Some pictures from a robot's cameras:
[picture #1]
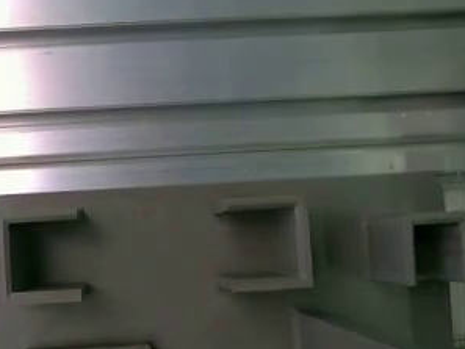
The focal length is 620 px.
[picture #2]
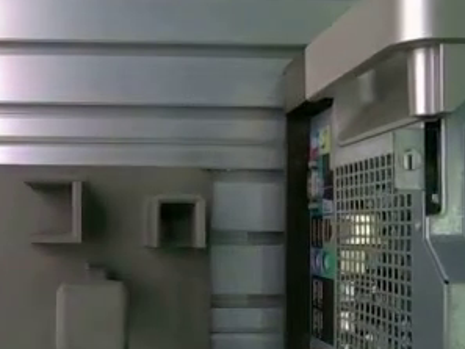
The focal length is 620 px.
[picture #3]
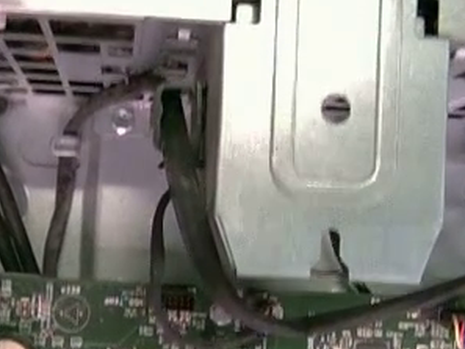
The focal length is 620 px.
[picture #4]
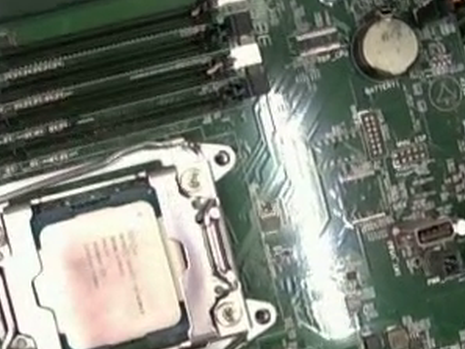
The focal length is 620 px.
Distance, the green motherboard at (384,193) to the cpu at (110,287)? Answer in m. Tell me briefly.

approx 0.103 m

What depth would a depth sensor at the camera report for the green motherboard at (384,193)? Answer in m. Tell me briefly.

I'd estimate 0.232 m.

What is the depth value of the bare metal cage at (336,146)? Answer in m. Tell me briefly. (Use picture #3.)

About 0.137 m.

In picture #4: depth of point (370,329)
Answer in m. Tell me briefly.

Approximately 0.227 m.

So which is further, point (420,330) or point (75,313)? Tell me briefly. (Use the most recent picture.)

Probably point (420,330).

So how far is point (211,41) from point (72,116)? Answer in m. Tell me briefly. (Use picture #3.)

The distance is about 0.097 m.

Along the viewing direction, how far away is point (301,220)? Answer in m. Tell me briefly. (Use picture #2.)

0.384 m, roughly.

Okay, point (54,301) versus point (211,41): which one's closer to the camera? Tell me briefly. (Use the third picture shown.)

Point (211,41), I think.

